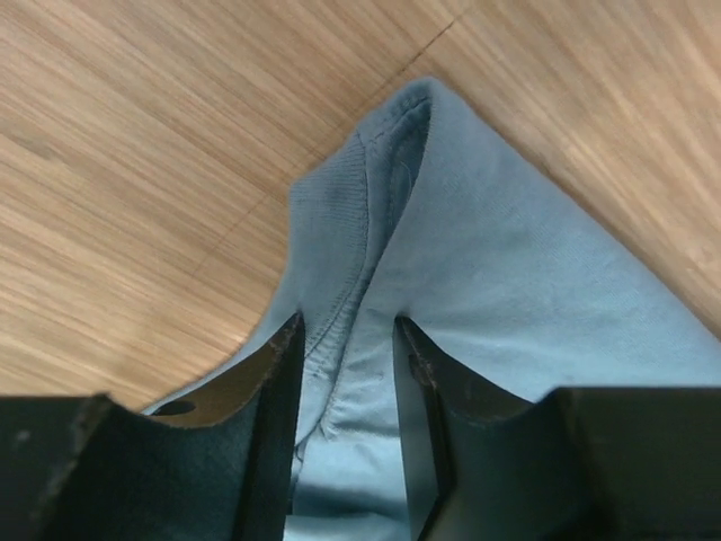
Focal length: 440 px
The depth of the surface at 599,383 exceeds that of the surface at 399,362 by 38 mm.
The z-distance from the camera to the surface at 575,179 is 124 mm.
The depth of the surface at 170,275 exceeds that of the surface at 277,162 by 21 mm.
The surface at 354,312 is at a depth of 145 mm.
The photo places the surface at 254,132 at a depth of 114 mm.
